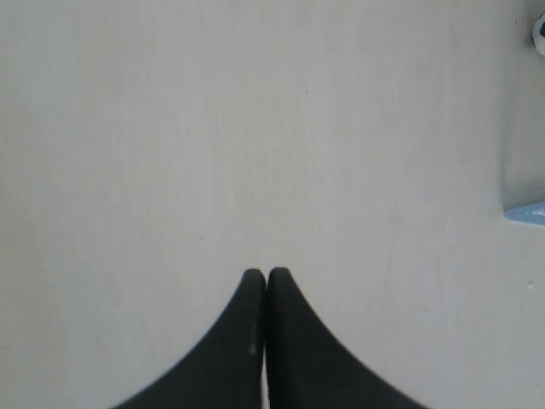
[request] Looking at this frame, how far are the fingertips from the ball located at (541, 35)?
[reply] Looks like 306 mm.
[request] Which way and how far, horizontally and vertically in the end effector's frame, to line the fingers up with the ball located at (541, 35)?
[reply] You'd move 199 mm to the right and 68 mm up.
